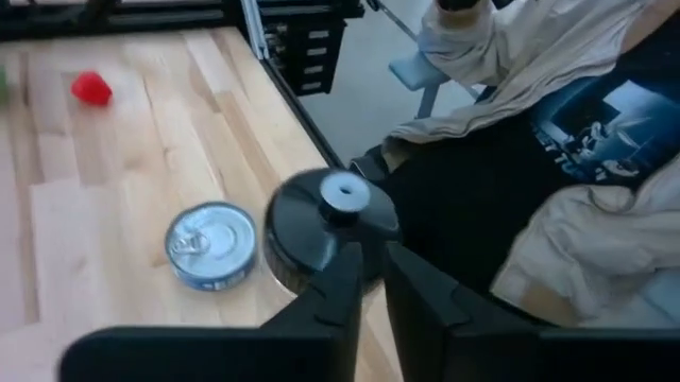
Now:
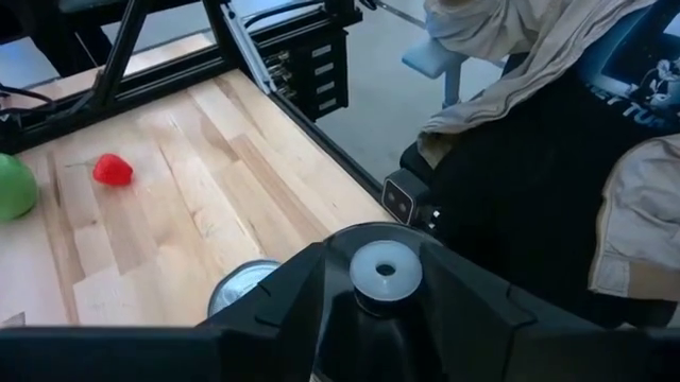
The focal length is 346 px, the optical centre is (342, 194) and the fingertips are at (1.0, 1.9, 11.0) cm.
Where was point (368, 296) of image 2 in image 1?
[330, 204]
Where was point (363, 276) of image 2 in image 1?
[330, 191]
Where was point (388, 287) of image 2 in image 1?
[345, 201]
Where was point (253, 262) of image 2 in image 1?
[215, 203]
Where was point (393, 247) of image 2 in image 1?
[353, 178]
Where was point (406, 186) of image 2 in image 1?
[366, 173]
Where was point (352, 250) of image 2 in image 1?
[321, 176]
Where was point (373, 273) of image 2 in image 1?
[337, 190]
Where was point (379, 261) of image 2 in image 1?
[342, 185]
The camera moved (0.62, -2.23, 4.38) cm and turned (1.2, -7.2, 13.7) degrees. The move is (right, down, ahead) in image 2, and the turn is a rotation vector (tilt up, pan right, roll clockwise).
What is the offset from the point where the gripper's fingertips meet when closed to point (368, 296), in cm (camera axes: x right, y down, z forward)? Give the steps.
Match in image 1: (330, 204)
Lens distortion: small
Without the rotation = (330, 204) rotated by (-1.2, 7.2, -13.7) degrees = (377, 209)
Shift in y = 209 - 296 = -87 px
Pixels from centre = 209 - 194 = 15 px
Depth = (focal length · move down - pixels from centre · move ahead) / shift = (346 · (-2.23) - 15 · 4.38) / (-87) = (-771.58 - 65.7) / (-87) = -837.28 / (-87) = 9.6 cm
Right of the camera = (x - centre x) · depth / focal length = (368 - 342) · 9.6 / 346 = 0.7 cm
Down from the camera = (y - centre y) · depth / focal length = (296 - 194) · 9.6 / 346 = 2.8 cm
From the fingertips = (right, down, depth) - fingertips = (0.7, 2.8, 9.6) - (1.0, 1.9, 11.0) = (-0.3, 0.9, -1.4) cm
If I closed now, would that point be between the fingertips? yes
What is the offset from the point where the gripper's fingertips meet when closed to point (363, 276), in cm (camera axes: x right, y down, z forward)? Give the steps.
Match in image 1: (330, 191)
Lens distortion: small
Without the rotation = (330, 191) rotated by (-1.2, 7.2, -13.7) degrees = (374, 196)
Shift in y = 196 - 276 = -80 px
Pixels from centre = 196 - 194 = 2 px
Depth = (focal length · move down - pixels from centre · move ahead) / shift = (346 · (-2.23) - 2 · 4.38) / (-80) = (-771.58 - 8.76) / (-80) = -780.34 / (-80) = 9.8 cm
Right of the camera = (x - centre x) · depth / focal length = (363 - 342) · 9.8 / 346 = 0.6 cm
Down from the camera = (y - centre y) · depth / focal length = (276 - 194) · 9.8 / 346 = 2.3 cm
From the fingertips = (right, down, depth) - fingertips = (0.6, 2.3, 9.8) - (1.0, 1.9, 11.0) = (-0.4, 0.4, -1.2) cm
If I closed now, would that point be between the fingertips? yes
